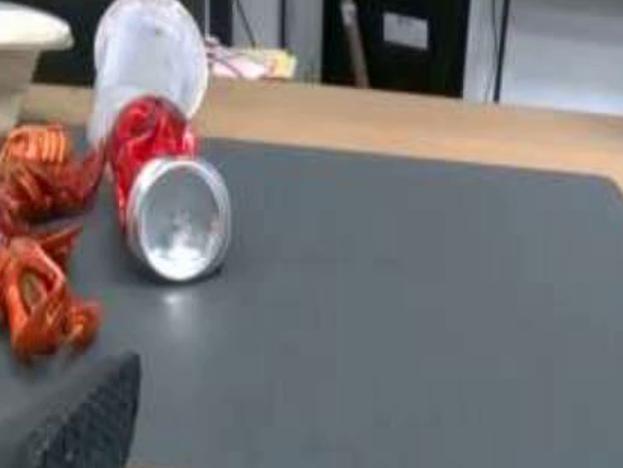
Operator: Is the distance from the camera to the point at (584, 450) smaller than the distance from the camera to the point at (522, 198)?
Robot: yes
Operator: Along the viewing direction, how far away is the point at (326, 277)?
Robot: 44.1 cm
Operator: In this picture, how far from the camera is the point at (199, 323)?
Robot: 38.0 cm
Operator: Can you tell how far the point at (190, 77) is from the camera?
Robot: 59.6 cm
